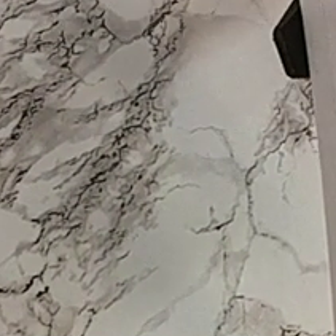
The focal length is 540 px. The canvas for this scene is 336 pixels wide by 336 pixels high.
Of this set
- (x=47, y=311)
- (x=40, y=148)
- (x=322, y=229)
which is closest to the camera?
(x=47, y=311)

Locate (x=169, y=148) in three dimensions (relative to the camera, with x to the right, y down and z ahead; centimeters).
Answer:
(0.1, -1.0, 29.3)

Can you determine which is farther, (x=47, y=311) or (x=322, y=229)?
(x=322, y=229)

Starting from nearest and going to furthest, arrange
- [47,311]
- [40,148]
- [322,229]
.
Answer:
1. [47,311]
2. [40,148]
3. [322,229]

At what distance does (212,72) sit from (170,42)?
1.27 inches

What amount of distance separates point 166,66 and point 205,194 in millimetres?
85

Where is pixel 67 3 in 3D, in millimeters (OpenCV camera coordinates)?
(-61, -97, 308)

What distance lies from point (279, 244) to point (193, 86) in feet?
0.349

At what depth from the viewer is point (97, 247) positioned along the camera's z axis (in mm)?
250

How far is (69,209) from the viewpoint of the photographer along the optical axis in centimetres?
25.2

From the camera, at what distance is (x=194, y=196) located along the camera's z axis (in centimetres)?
28.7

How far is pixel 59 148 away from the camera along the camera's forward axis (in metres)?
0.264

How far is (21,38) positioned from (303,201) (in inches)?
7.46

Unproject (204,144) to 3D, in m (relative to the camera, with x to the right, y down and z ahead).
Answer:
(0.021, -0.014, 0.306)

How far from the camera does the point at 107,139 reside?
27.9cm

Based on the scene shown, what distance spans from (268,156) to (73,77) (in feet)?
0.410

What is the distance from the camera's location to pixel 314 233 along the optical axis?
311 millimetres

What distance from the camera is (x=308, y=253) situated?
30.1 cm

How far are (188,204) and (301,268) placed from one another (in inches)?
3.00

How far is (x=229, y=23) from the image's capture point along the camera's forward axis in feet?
1.195

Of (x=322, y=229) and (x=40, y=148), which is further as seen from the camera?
(x=322, y=229)

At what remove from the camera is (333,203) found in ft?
0.467
